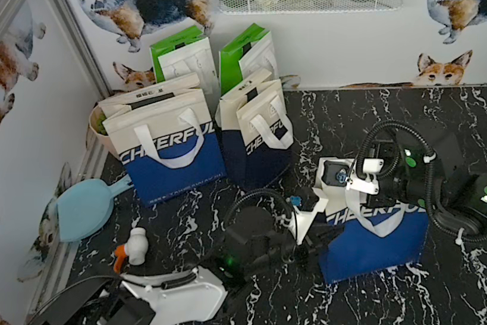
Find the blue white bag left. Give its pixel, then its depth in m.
(164, 136), 0.904 m
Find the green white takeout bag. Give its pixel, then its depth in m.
(186, 55), 0.966 m
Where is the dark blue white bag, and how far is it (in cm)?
(257, 141), 90.1 cm
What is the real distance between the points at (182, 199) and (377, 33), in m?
0.637
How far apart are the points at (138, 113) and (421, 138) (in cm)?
55.7
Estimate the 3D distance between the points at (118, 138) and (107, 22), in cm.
39.8
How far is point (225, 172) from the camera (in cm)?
104.9
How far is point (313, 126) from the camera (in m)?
1.161
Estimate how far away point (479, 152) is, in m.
1.109
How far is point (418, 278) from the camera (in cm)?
90.2
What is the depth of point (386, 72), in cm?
124.7
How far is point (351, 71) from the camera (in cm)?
124.5
